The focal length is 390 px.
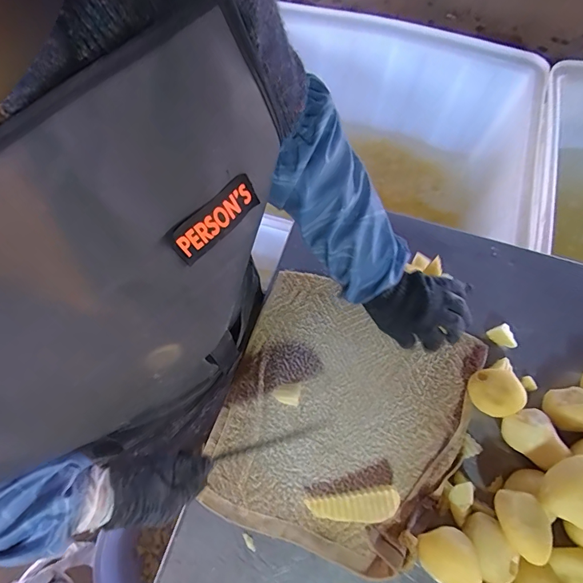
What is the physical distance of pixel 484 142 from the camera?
4.051 ft

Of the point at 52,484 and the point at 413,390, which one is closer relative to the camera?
the point at 52,484

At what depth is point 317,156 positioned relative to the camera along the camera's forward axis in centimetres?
40.2

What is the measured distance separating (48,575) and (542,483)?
115.3cm

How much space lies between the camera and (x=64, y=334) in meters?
0.22

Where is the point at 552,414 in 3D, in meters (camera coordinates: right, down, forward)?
(0.330, 0.156, 0.497)

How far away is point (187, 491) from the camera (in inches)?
16.16

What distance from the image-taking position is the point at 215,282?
269 mm

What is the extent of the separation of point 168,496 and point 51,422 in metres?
0.20

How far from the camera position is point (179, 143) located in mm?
219

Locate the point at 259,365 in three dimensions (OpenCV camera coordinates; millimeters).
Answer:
(-45, 104, 553)

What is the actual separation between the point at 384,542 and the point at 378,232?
364 mm

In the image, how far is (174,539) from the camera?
1.582 feet

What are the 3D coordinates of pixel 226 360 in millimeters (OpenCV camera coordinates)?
(-72, 76, 434)

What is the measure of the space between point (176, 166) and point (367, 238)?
0.28 m

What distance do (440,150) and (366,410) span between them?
1127 mm

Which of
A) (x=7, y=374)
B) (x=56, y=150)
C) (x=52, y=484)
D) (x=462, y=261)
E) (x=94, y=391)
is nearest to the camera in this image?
(x=56, y=150)

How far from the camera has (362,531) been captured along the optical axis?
1.562 feet

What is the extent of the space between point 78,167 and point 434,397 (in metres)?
0.49

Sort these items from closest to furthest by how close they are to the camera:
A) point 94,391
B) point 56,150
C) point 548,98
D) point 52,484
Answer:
point 56,150, point 94,391, point 52,484, point 548,98

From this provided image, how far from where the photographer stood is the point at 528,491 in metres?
0.46

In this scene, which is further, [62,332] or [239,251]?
[239,251]

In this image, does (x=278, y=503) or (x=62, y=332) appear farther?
(x=278, y=503)
